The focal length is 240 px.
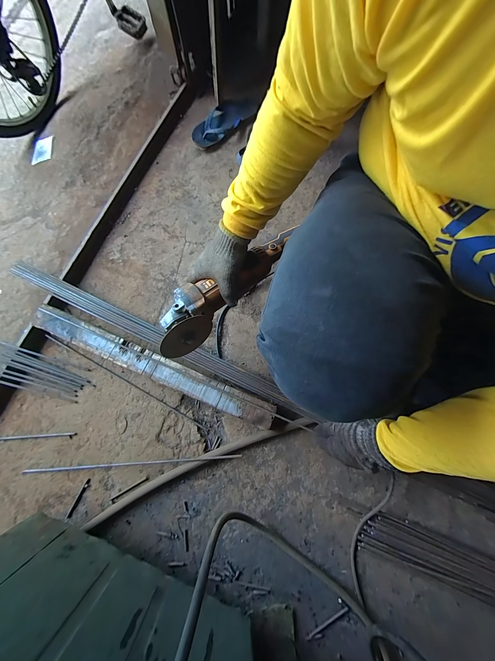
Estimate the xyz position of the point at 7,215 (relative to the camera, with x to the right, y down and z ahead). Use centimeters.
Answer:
(-76.0, -36.2, 76.6)

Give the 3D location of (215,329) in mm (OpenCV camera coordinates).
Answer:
(-83, -4, 634)

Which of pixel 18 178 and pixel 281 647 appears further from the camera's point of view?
pixel 18 178

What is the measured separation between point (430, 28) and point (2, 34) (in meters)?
1.077

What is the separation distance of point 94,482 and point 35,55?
4.222ft

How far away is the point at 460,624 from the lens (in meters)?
0.471

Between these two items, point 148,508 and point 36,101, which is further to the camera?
point 36,101

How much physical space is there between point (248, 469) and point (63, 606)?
0.349 m

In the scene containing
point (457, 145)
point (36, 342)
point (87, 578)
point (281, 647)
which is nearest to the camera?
point (457, 145)

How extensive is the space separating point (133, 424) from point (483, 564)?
79.1 centimetres

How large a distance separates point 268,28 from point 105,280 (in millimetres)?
980

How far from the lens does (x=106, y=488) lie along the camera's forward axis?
554 millimetres

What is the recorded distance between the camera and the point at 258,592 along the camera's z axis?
50.2cm

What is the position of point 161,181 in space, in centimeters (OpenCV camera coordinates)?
(-25.7, -44.3, 72.1)

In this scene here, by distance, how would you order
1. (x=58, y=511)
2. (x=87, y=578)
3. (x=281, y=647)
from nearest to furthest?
1. (x=87, y=578)
2. (x=281, y=647)
3. (x=58, y=511)

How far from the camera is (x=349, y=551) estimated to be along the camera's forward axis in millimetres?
514

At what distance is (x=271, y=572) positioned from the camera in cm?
51.2

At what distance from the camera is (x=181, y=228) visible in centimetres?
68.6

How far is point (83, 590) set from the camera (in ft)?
1.267

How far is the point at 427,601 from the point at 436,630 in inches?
1.74

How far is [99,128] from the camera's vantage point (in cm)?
79.1

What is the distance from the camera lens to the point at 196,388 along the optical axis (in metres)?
0.548

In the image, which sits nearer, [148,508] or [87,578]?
[87,578]
